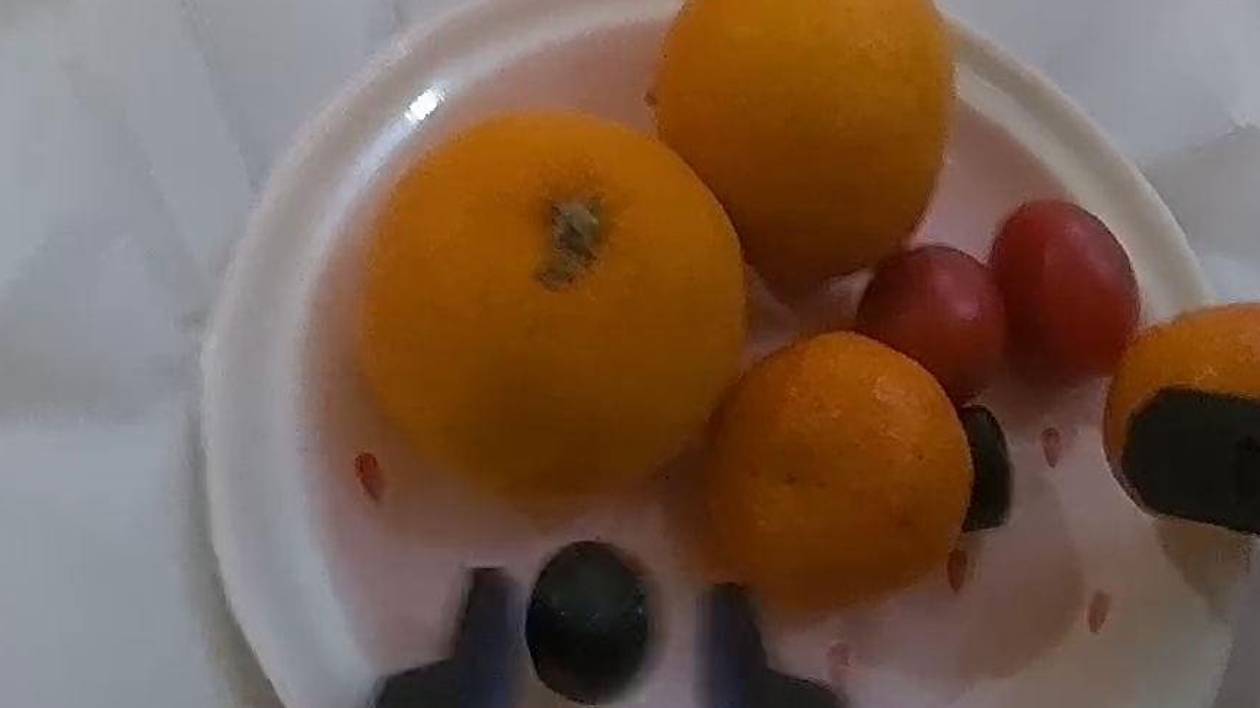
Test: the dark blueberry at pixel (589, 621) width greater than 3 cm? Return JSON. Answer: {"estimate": false}
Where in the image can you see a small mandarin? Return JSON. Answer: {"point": [841, 458]}
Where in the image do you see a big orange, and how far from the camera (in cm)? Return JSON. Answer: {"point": [552, 305], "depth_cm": 11.9}
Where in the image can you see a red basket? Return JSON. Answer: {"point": null}
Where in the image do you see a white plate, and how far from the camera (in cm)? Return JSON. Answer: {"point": [265, 378], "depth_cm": 14.0}
